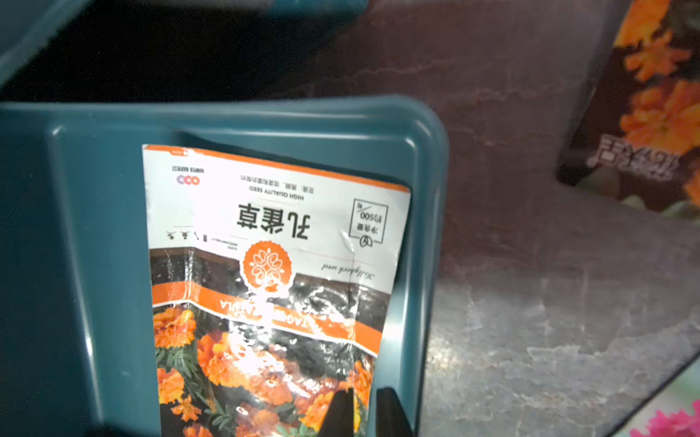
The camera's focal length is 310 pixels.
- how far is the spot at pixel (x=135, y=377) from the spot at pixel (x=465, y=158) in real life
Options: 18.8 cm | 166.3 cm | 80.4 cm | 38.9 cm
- 18.8 cm
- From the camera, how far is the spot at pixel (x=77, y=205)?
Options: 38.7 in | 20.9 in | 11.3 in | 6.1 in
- 6.1 in
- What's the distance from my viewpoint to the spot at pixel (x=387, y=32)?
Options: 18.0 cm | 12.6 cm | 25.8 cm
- 12.6 cm
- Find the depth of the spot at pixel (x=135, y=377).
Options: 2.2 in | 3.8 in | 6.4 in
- 6.4 in
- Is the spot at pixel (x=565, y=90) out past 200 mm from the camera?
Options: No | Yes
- No
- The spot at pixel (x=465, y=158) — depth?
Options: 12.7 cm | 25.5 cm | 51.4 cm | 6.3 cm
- 12.7 cm
